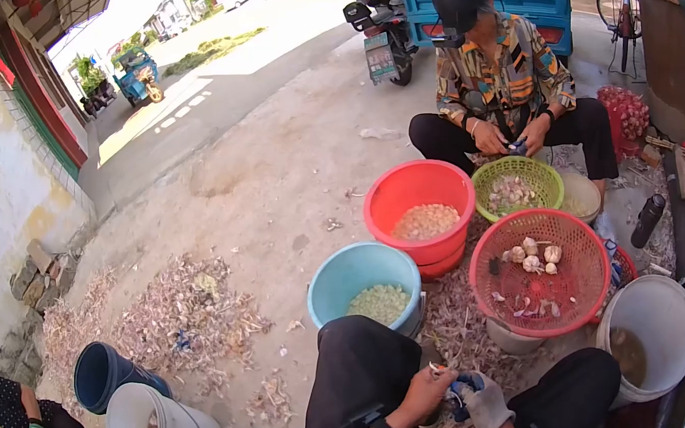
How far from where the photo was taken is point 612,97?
1004mm

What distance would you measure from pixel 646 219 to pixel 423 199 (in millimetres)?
861

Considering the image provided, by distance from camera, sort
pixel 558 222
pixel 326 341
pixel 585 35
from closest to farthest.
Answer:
pixel 326 341, pixel 558 222, pixel 585 35

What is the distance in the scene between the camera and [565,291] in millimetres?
642

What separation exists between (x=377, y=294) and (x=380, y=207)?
0.304 metres

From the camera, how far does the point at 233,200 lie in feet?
5.878

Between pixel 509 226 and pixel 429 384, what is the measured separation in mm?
479

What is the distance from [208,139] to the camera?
7.977 feet

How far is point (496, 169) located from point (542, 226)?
33.9cm

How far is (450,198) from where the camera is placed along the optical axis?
1.081 metres

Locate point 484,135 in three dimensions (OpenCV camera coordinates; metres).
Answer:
(0.454, -0.245, 0.909)

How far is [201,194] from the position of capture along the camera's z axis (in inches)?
78.62

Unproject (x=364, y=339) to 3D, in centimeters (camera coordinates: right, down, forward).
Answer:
(3.9, 23.1, 54.2)

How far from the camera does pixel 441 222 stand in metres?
1.082

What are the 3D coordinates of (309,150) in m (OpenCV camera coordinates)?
(-0.197, -0.376, 1.839)

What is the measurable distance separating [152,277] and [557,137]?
2.077 m

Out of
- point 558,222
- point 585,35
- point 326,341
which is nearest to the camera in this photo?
point 326,341

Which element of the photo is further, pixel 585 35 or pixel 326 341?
pixel 585 35

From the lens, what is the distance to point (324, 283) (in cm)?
93.0

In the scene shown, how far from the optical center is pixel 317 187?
159.1cm

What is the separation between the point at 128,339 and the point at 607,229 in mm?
2231

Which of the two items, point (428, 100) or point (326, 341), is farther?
point (428, 100)
